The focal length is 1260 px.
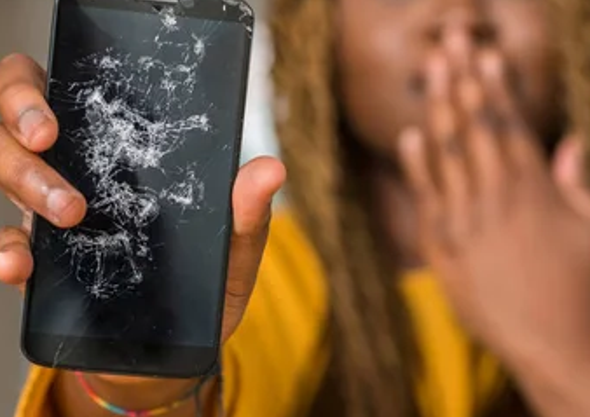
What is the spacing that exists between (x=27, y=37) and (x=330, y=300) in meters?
2.65

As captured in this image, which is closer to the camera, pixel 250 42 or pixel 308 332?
pixel 250 42

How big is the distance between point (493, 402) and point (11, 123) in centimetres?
29

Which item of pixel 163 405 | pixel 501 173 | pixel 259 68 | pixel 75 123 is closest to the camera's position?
pixel 75 123

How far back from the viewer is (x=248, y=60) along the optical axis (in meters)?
0.31

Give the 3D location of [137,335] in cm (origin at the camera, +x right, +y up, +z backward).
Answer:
(-4, -3, -30)

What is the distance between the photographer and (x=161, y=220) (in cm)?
30

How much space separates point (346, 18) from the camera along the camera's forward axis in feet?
1.82

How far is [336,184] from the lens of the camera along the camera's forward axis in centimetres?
55

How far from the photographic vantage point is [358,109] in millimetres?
553

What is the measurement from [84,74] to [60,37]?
0.04 feet

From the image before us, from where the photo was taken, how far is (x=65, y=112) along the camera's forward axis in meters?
0.29

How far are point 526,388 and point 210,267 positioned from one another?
0.22 metres

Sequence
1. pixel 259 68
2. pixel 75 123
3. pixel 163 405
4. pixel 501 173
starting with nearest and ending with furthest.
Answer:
pixel 75 123 → pixel 163 405 → pixel 259 68 → pixel 501 173

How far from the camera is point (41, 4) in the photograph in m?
3.09

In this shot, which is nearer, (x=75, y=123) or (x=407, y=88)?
(x=75, y=123)

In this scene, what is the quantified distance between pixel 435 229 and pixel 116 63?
0.24m

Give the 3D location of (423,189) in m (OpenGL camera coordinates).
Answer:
(0.05, 0.01, -0.52)

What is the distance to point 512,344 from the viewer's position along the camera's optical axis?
0.48 metres

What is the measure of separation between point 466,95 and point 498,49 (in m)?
0.03

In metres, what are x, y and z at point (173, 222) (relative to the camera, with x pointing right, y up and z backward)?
(-0.03, 0.00, -0.29)

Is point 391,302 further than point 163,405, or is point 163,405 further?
point 391,302

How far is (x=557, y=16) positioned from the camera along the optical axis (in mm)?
548
